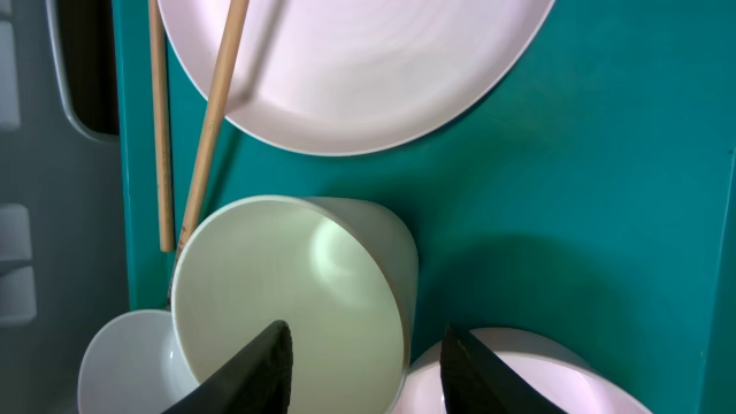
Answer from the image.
Query: Suppose a detector swapped the horizontal pixel positions of the cup at (297, 260) and the chopstick at (169, 214), with x growing rightward. Would the x-value it gives the cup at (297, 260) be too small or too large? Answer in JSON.
Result: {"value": "too small"}
Query: If the arm slides the cup at (297, 260) to the left in the image, does that move it toward or away from the chopstick at (169, 214)? Answer in JSON.
Result: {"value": "toward"}
